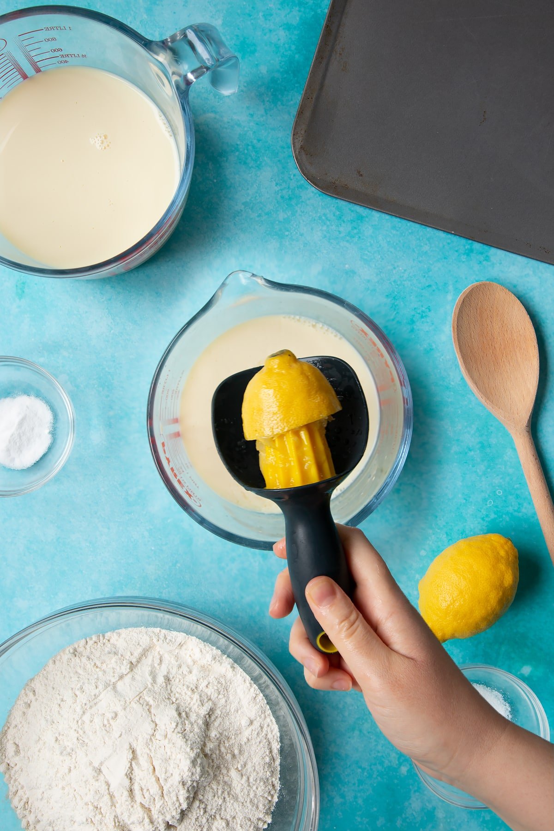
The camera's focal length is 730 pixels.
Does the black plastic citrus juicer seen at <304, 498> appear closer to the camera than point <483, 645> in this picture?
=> Yes
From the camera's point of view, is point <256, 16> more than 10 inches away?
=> Yes
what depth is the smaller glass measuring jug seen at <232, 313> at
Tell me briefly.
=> Somewhere near 17.1 inches.
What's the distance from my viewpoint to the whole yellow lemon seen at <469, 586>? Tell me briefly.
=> It's 15.8 inches away.
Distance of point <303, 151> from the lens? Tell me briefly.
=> It's about 17.8 inches away.
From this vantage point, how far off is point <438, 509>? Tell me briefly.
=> 17.7 inches or so.
